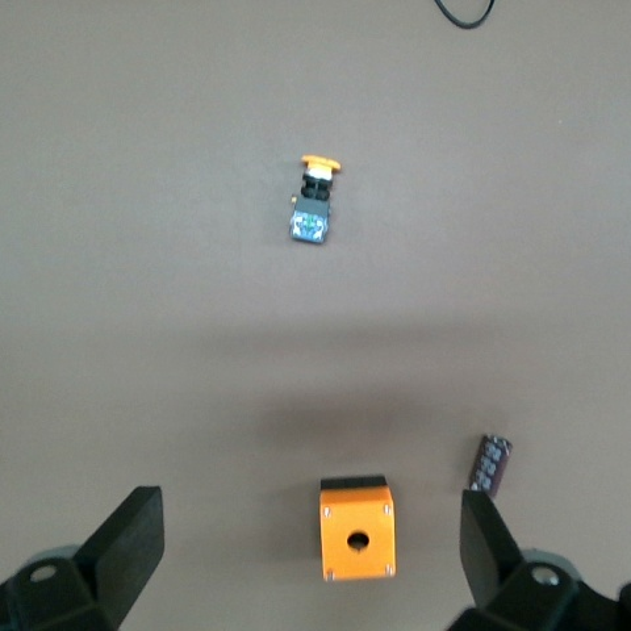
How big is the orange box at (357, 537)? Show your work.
True span ~ 9.8 cm
Endpoints: (355, 477), (360, 578)
Apparent span = sqrt((360 - 355)**2 + (578 - 477)**2) = 101 px
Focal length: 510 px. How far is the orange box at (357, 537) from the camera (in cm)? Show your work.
Depth = focal length * true span / apparent span = 510 * 9.8 / 101 = 49.5 cm
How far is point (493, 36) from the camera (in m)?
0.506
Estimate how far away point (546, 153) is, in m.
0.524
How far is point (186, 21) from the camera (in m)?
0.487
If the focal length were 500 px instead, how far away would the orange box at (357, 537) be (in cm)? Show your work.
Depth = focal length * true span / apparent span = 500 * 9.8 / 101 = 48.5 cm
